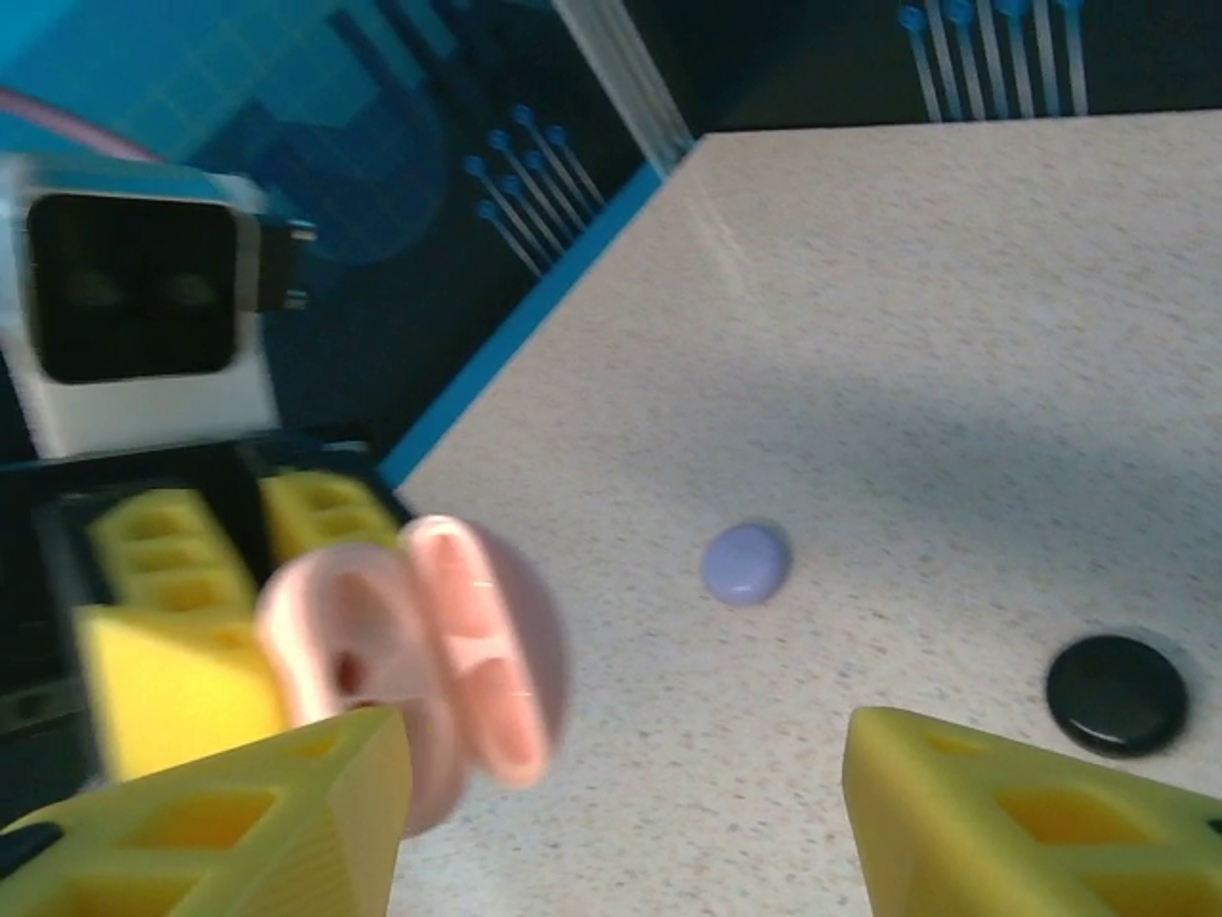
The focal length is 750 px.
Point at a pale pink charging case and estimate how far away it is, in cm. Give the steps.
Position in the image: (440, 629)
Edges: (292, 722), (557, 618)
Apparent size = √((557 − 292)² + (722 − 618)²) = 285 px
Actual size ≈ 4.5 cm
Distance = focal length × actual size / apparent size = 750 × 4.5 / 285 = 11.8 cm
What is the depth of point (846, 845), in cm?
32.6
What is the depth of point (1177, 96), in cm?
46.9
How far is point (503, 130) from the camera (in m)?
0.738
